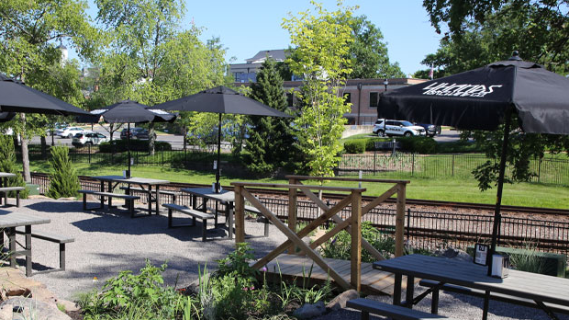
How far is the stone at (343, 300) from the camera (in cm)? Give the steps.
Endpoints: (329, 310), (357, 290)
Real size ~ 40.9 cm
Size in the image = sqrt((357 - 329)**2 + (310 - 290)**2) = 34 px
Focal length ~ 600 px
Depth = focal length * real size / size in the image = 600 * 40.9 / 34 = 721.8 cm
